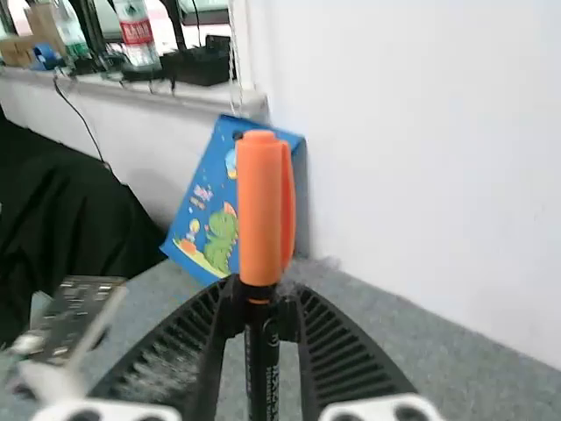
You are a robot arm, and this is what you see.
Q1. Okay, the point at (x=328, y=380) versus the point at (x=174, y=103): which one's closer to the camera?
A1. the point at (x=328, y=380)

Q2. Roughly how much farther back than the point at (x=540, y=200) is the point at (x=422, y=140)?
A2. 6.6 cm

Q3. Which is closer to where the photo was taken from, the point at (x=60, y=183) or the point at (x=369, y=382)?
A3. the point at (x=369, y=382)

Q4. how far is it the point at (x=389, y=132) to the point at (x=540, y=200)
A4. 17.9 cm

